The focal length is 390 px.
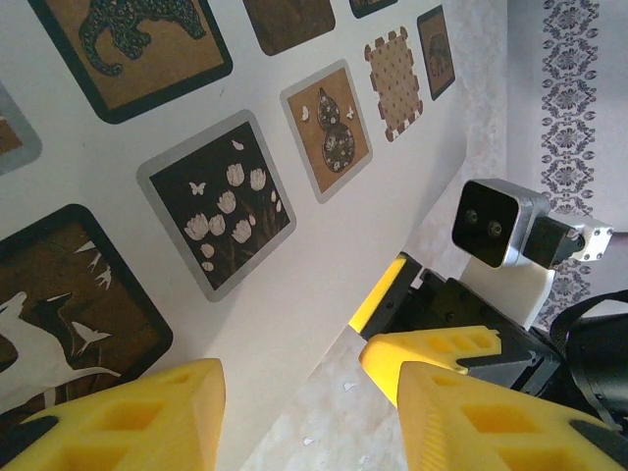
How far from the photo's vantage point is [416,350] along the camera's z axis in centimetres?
15.6

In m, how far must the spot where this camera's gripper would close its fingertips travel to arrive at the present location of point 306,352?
0.03

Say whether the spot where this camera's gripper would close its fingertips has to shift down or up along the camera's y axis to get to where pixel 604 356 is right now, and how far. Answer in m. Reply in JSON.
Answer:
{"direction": "down", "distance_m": 0.031}

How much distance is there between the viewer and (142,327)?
3.36 inches

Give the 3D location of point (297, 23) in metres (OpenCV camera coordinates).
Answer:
(-0.003, -0.066, 0.117)

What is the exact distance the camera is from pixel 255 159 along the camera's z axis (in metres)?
0.11

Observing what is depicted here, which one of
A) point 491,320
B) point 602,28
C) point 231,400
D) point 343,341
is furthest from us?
point 602,28

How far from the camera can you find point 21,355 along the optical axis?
0.07 m

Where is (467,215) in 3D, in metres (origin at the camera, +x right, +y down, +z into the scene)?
(0.092, -0.013, 0.222)

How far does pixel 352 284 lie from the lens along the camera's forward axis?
0.14m

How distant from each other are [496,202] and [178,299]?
0.18 metres

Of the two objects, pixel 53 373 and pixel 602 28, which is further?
pixel 602 28

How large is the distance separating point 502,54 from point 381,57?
0.53 m

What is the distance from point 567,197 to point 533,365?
549 millimetres

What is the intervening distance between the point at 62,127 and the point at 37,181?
11 millimetres

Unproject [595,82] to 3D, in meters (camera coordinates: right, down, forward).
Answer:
(0.431, -0.234, 0.572)

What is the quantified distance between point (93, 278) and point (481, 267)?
0.671 feet

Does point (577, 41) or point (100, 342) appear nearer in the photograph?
point (100, 342)

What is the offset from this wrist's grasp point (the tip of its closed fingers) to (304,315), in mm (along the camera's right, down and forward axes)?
(-2, -9, 32)

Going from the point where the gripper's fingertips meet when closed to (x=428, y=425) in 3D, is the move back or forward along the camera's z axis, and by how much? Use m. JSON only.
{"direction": "back", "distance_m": 0.022}

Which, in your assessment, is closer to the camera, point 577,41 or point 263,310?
point 263,310

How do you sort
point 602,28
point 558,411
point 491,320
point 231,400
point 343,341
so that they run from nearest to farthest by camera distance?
point 558,411, point 231,400, point 491,320, point 343,341, point 602,28

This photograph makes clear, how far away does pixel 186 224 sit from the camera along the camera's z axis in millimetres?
93

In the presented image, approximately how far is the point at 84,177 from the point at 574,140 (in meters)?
0.71

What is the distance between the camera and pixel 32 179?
7.0cm

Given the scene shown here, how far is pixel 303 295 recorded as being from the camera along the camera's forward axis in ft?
0.41

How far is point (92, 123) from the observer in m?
0.08
